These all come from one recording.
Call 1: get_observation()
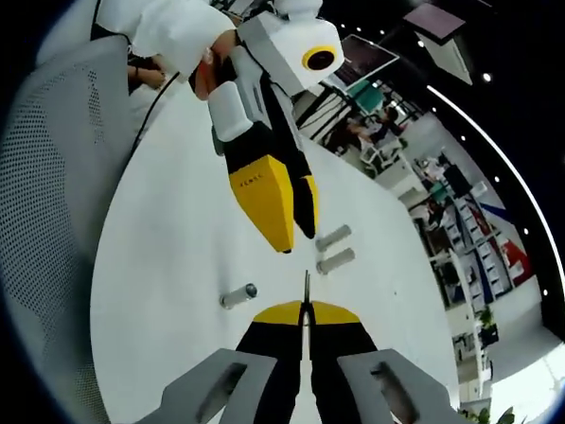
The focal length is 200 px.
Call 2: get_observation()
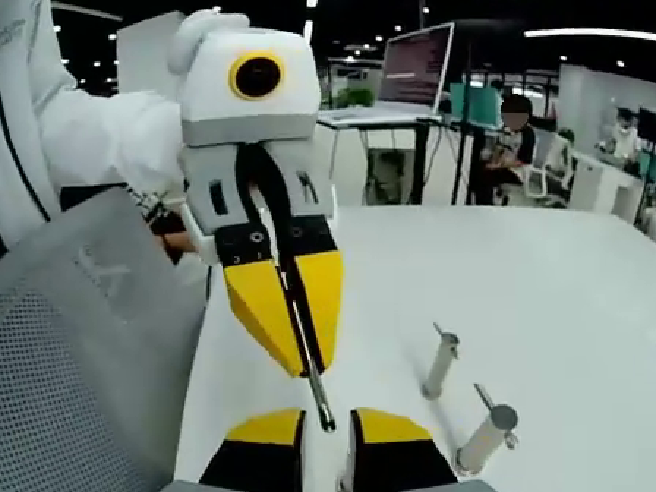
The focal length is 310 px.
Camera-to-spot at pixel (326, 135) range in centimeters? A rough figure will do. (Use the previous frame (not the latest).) 230 cm.
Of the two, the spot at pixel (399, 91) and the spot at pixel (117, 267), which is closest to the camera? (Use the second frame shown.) The spot at pixel (117, 267).
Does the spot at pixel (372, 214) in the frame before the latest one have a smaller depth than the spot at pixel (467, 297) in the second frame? No.
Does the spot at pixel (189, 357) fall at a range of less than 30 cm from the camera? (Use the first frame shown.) Yes.
